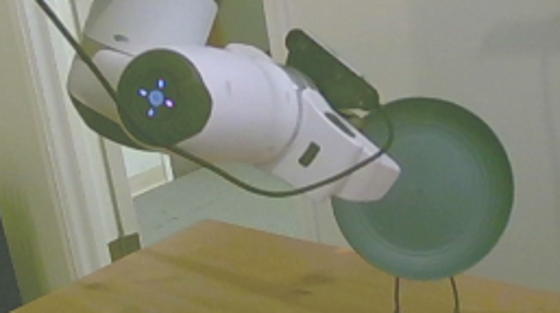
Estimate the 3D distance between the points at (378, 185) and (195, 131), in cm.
21.2
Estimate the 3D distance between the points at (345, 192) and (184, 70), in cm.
20.3
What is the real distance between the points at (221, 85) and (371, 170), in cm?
18.4
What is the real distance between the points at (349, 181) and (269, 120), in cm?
11.0
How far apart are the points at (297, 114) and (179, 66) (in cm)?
12.9
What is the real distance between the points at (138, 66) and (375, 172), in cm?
23.5
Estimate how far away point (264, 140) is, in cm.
66.5
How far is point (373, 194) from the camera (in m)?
0.753
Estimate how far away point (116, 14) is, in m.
0.650
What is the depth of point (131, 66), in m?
0.596
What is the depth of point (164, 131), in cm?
59.0
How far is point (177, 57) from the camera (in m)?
0.588
